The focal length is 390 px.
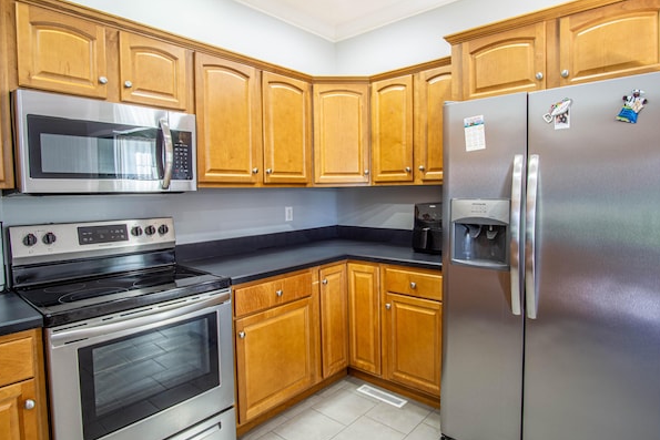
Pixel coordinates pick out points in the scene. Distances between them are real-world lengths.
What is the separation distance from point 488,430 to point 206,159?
6.59ft

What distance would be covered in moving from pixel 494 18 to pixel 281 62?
1.54 metres

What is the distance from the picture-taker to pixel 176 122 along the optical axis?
204cm

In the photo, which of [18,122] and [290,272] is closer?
[18,122]

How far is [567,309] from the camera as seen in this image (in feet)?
5.38

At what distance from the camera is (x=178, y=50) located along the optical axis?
207 centimetres

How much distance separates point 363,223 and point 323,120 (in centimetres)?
97

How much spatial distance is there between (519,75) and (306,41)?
1.87 meters

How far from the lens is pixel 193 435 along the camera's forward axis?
1.84m

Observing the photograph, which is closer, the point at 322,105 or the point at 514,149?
the point at 514,149

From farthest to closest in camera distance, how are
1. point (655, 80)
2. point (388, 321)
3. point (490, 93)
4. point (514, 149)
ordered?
point (388, 321)
point (490, 93)
point (514, 149)
point (655, 80)

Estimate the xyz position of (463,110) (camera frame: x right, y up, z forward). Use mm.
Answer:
(642, 529, 1881)

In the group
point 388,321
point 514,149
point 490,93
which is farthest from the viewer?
point 388,321

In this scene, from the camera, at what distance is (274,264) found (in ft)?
7.63

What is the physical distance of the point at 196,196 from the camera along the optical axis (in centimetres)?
252

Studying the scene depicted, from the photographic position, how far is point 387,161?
2751 mm

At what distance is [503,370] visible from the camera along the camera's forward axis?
5.99ft

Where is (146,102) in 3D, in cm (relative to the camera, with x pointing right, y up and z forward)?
(-90, 58, 195)

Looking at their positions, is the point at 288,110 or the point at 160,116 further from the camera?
the point at 288,110

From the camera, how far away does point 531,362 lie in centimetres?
174

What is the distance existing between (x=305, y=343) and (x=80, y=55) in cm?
187

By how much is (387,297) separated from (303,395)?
82cm

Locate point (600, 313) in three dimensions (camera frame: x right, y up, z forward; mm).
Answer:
(1098, -377, 1575)
